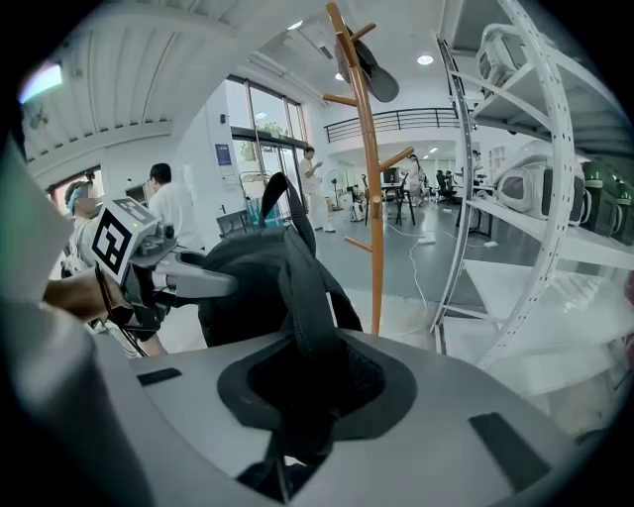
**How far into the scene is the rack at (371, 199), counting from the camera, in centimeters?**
Somewhere near 35 centimeters.

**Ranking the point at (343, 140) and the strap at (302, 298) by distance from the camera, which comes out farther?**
Looks like the point at (343, 140).

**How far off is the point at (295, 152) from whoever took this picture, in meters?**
It's roughly 4.29 meters from the lens.

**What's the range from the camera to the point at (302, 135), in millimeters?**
Around 4468 millimeters.

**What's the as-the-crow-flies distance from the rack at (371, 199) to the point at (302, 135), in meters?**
Around 5.85 meters, point to point.

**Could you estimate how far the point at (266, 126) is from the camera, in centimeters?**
The camera is 328 centimeters from the point at (266, 126).

